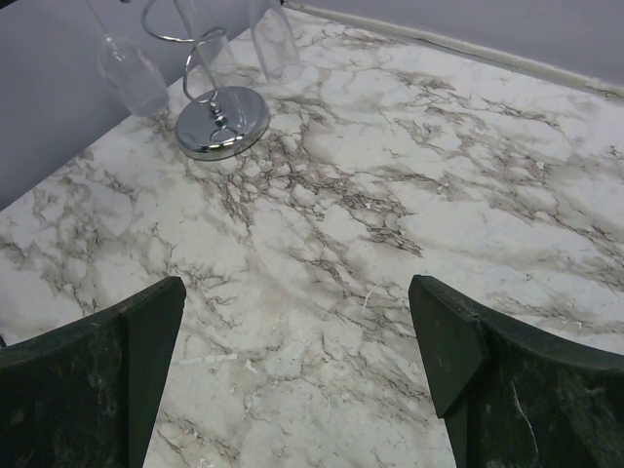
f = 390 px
Input: What's the range from the camera to the surface at [373, 447]?
Output: 31.9 centimetres
Input: Compute the depth of the surface at [140, 310] in camera coordinates.
Output: 11.1 centimetres
Input: What distance is the surface at [384, 206] from the camera at?
Output: 45.2 centimetres
Input: Which one is more in the foreground, the surface at [64, 76] or the surface at [19, 440]?
Output: the surface at [19, 440]
Input: In the actual world, the surface at [312, 123] is how far from the surface at [37, 42]?
Output: 41.5 centimetres
